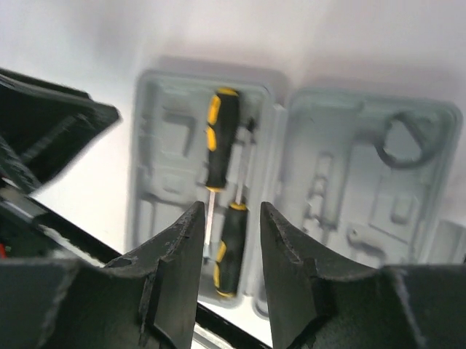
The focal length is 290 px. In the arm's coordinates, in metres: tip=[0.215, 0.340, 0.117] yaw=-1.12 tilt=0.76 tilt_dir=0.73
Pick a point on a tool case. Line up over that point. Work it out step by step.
Tool case: at (352, 163)
Spot straight below the gripper: (259, 178)
Error right in the image ~ 0.072 m
Error up in the image ~ 0.013 m
Image right, in the arm's axes = (cos(yaw), sin(yaw)) = (cos(-1.12), sin(-1.12)) = (0.436, -0.900)
Image up, in the arm's axes = (-sin(yaw), cos(yaw)) = (0.900, 0.436)
Move = error right * image right + error up * image up = 0.072 * (0.436, -0.900) + 0.013 * (0.900, 0.436) = (0.043, -0.059) m
Goal = tip + move = (0.215, 0.340) + (0.043, -0.059) = (0.258, 0.281) m
Length of the move = sqrt(0.043**2 + (-0.059)**2) = 0.073 m
Lined up to begin with (within 0.02 m)? 0.073 >= 0.02, so no
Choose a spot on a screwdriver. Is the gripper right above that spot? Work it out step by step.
Screwdriver: at (227, 269)
Spot straight below the gripper: (259, 178)
Error right in the image ~ -0.025 m
Error up in the image ~ -0.080 m
Image right, in the arm's axes = (cos(yaw), sin(yaw)) = (cos(-1.12), sin(-1.12)) = (0.436, -0.900)
Image up, in the arm's axes = (-sin(yaw), cos(yaw)) = (0.900, 0.436)
Move = error right * image right + error up * image up = -0.025 * (0.436, -0.900) + (-0.080) * (0.900, 0.436) = (-0.083, -0.012) m
Goal = tip + move = (0.215, 0.340) + (-0.083, -0.012) = (0.132, 0.328) m
Length of the move = sqrt((-0.083)**2 + (-0.012)**2) = 0.084 m
Lined up (within 0.02 m)? 0.084 >= 0.02, so no
